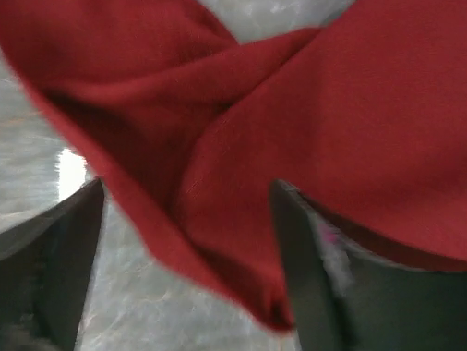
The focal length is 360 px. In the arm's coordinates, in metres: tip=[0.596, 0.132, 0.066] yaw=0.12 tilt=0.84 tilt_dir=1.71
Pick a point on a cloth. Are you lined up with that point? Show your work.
Cloth: pixel (362, 110)
Going straight down, the gripper lands at: (188, 179)
Gap right in the picture ≈ 0.087 m
Gap up in the picture ≈ 0.034 m
Picture right, in the arm's axes = (cos(yaw), sin(yaw)) = (cos(0.12), sin(0.12)) = (0.993, 0.120)
Picture up, in the arm's axes = (-sin(yaw), cos(yaw)) = (-0.120, 0.993)
Move = gap right × picture right + gap up × picture up = 0.087 × (0.993, 0.120) + 0.034 × (-0.120, 0.993) = (0.082, 0.044) m
New position = tip + move = (0.596, 0.132) + (0.082, 0.044) = (0.678, 0.176) m
Length of the move = √(0.082² + 0.044²) = 0.093 m
Lined up (within 0.02 m)? 0.093 ≥ 0.02, so no
